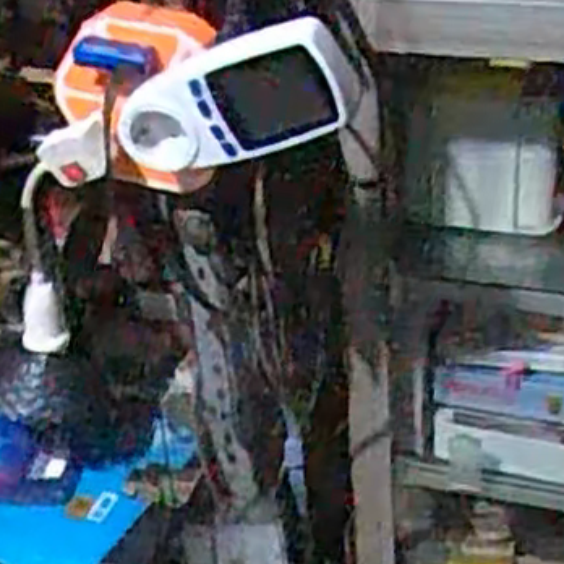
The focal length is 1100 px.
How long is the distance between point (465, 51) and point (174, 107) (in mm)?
262

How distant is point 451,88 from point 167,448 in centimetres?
41.0

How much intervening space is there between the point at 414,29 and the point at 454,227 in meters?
0.28

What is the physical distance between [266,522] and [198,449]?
0.311 feet

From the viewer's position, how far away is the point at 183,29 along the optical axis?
740 mm

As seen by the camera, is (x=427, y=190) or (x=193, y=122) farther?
(x=427, y=190)

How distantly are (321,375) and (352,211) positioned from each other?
18.5cm

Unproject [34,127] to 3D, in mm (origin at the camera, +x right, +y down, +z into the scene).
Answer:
(-192, -120, 863)

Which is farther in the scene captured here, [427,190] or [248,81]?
[427,190]

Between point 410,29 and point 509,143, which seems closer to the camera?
point 410,29

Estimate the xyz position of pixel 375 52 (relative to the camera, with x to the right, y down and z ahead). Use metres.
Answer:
(0.077, -0.190, 0.906)

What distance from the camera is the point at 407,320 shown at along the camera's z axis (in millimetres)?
1084

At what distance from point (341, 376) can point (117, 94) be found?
436 millimetres

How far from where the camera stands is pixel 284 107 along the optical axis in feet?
2.31

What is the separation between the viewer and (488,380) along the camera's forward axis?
3.586 feet

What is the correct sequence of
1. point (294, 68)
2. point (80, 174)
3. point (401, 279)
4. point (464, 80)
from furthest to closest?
point (401, 279) > point (464, 80) > point (80, 174) > point (294, 68)

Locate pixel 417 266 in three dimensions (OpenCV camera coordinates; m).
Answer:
(0.131, -0.015, 1.059)

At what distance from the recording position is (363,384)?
1102 mm

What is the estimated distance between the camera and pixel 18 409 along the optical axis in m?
1.03

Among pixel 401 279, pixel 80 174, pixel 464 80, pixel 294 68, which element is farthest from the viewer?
pixel 401 279

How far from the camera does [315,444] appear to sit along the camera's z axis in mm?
1128

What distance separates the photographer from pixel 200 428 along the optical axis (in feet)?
3.34

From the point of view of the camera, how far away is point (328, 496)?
115.8cm
